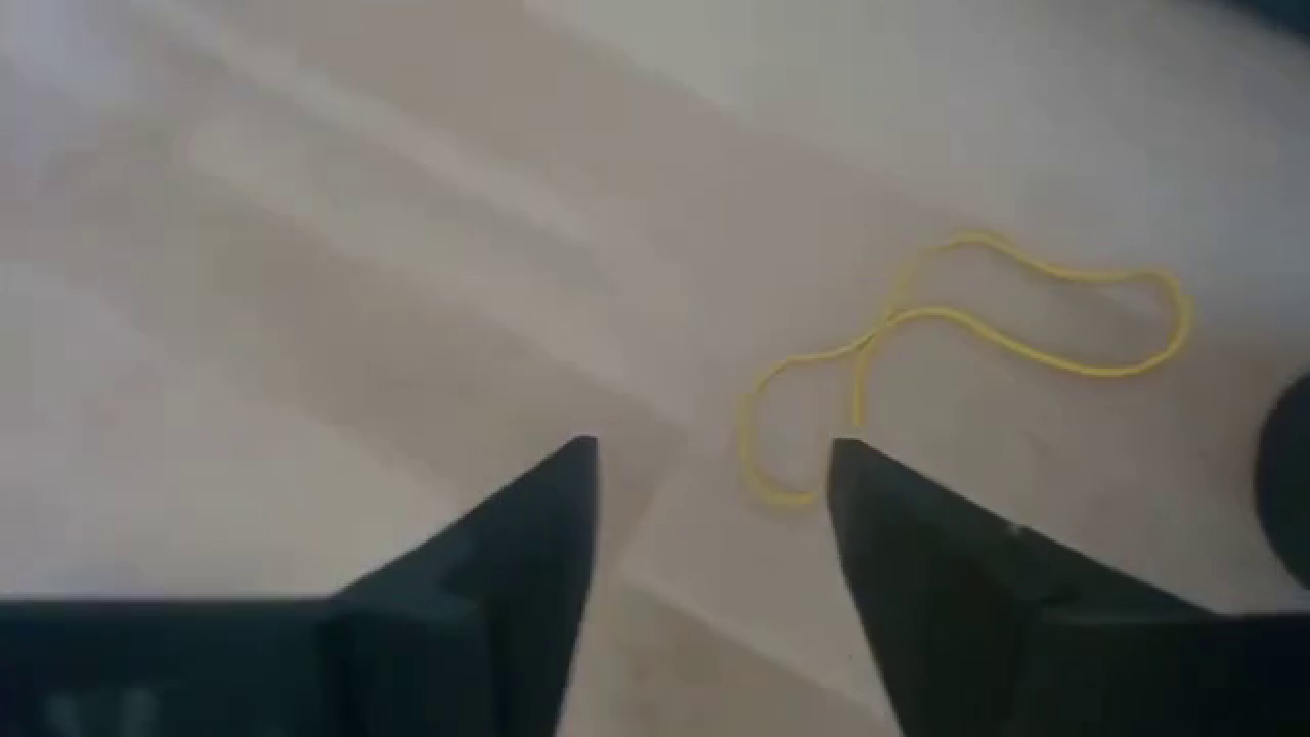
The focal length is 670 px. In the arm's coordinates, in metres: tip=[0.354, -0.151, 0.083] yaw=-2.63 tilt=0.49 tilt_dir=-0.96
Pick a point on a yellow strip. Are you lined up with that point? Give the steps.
Yellow strip: pixel (770, 490)
Going straight down, the gripper lands at: (701, 467)
Error right in the image ≈ 0.020 m
Error up in the image ≈ -0.007 m
Image right, in the arm's axes = (cos(yaw), sin(yaw)) = (cos(-2.63), sin(-2.63)) = (-0.872, -0.490)
Image up, in the arm's axes = (-sin(yaw), cos(yaw)) = (0.490, -0.872)
Move = error right × image right + error up × image up = 0.020 × (-0.872, -0.490) + (-0.007) × (0.490, -0.872) = (-0.021, -0.004) m
New position = tip + move = (0.354, -0.151) + (-0.021, -0.004) = (0.333, -0.155) m
Distance to move = √((-0.021)² + (-0.004)²) = 0.021 m
Lined up (within 0.02 m)? 0.021 ≥ 0.02, so no
